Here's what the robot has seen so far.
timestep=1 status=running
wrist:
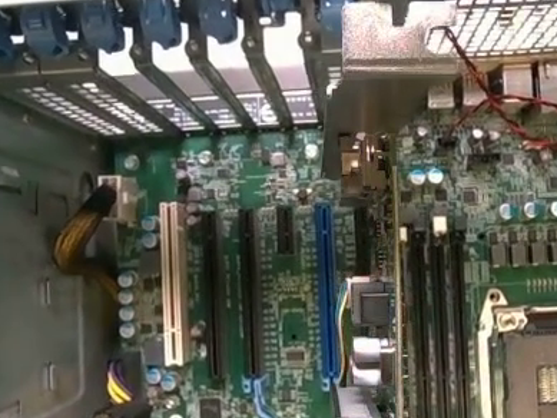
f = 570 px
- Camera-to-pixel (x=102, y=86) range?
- approximately 0.23 meters
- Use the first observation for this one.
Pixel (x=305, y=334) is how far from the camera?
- approximately 0.30 meters
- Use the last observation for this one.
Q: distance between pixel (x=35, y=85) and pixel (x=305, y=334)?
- approximately 0.18 meters
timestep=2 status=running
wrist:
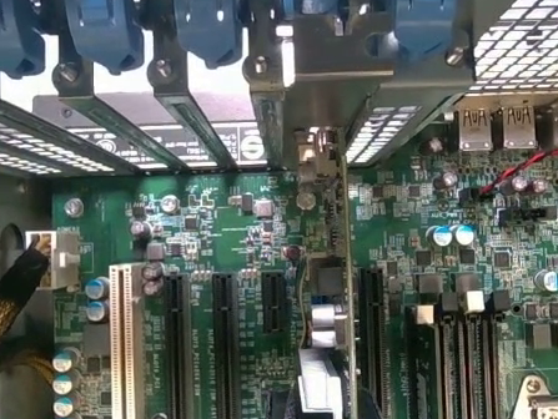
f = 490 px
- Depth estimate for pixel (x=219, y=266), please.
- approximately 0.21 meters
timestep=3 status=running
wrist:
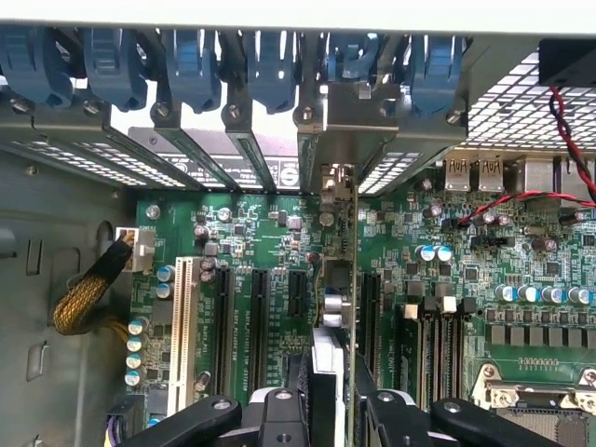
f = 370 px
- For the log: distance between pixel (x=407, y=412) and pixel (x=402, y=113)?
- approximately 0.08 meters
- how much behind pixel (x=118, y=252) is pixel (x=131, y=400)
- approximately 0.04 meters
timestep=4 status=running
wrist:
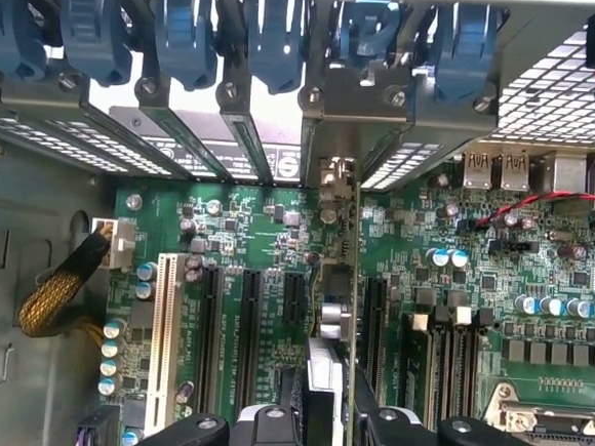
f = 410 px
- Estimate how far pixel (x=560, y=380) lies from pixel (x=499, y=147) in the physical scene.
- approximately 0.12 meters
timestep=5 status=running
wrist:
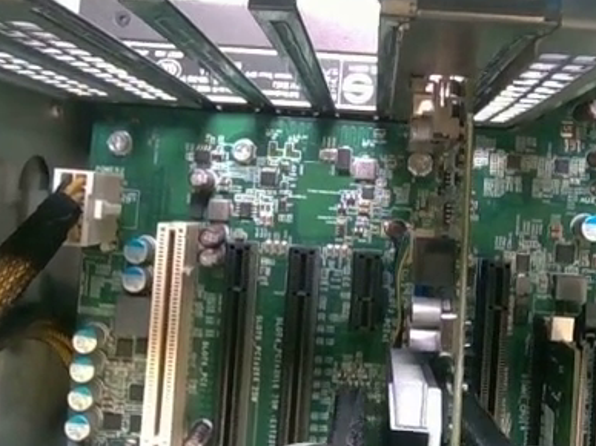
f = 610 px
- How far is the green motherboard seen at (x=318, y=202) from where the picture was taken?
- approximately 0.20 meters
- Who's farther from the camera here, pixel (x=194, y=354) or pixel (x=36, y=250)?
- pixel (x=194, y=354)
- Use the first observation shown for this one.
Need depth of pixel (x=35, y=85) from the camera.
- approximately 0.22 meters
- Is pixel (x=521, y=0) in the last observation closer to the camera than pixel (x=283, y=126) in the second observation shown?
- yes
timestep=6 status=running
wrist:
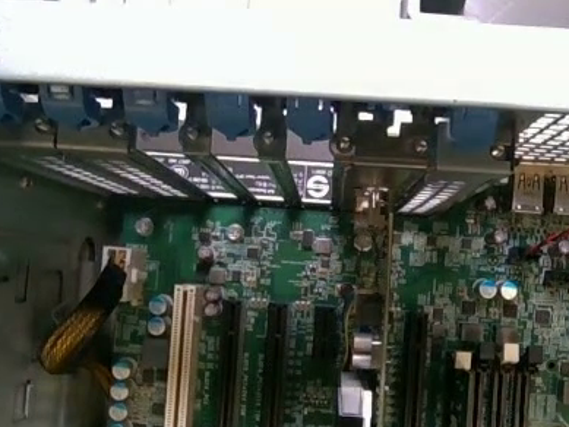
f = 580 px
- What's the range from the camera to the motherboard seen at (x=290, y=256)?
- approximately 0.26 meters
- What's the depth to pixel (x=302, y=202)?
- approximately 0.26 meters
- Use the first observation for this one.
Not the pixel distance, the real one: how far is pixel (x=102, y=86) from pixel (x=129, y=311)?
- approximately 0.13 meters
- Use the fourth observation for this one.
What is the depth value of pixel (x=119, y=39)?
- approximately 0.09 meters
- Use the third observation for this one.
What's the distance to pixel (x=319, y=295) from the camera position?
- approximately 0.21 meters
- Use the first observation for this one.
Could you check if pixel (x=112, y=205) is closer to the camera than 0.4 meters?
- yes
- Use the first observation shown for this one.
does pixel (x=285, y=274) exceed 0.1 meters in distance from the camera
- yes
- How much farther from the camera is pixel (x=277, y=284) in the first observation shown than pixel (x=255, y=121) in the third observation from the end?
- 0.20 meters
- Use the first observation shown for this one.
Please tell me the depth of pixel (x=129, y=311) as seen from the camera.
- approximately 0.31 meters
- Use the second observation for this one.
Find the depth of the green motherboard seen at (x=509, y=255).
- approximately 0.21 meters
